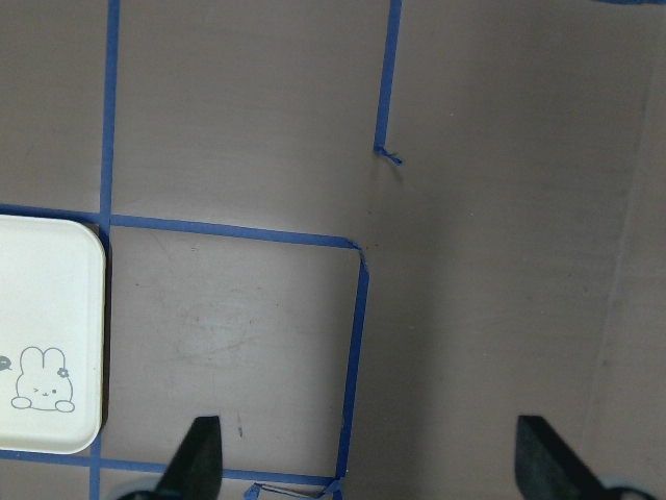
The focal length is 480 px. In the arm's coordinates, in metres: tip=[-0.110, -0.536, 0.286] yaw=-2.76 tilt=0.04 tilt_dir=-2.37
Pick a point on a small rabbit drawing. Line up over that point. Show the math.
Small rabbit drawing: pixel (43, 382)
Where the gripper would land: (339, 282)
Error right in the image: about -0.284 m
Error up in the image: about -0.088 m
Image right, in the arm's axes = (cos(yaw), sin(yaw)) = (cos(-2.76), sin(-2.76)) = (-0.928, -0.372)
Image up, in the arm's axes = (-sin(yaw), cos(yaw)) = (0.372, -0.928)
Move = error right * image right + error up * image up = -0.284 * (-0.928, -0.372) + (-0.088) * (0.372, -0.928) = (0.231, 0.187) m
New position = tip + move = (-0.110, -0.536) + (0.231, 0.187) = (0.121, -0.349) m
Length of the move = sqrt(0.231^2 + 0.187^2) = 0.297 m
Already lined up (within 0.02 m)? 0.297 >= 0.02, so no
